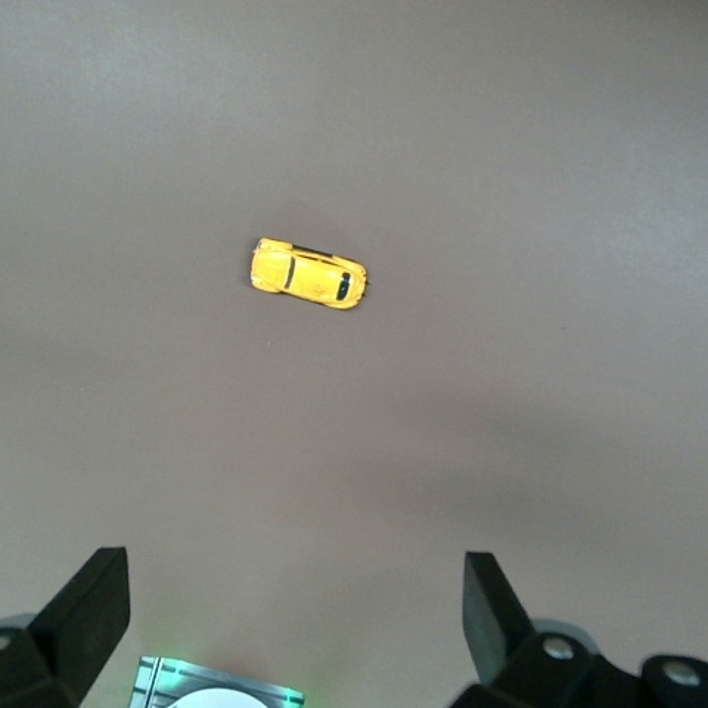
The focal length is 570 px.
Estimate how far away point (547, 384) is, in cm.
56.9
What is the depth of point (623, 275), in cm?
54.3
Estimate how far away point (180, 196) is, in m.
0.527
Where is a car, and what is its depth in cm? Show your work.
Pixel: (309, 273)
Edges: (251, 260), (365, 289)
Size in pixels = √((365 − 251)² + (289 − 260)²) = 118 px
True size ≈ 10.9 cm
Distance from the camera = focal length × true size / size in pixels = 570 × 10.9 / 118 = 52.7 cm
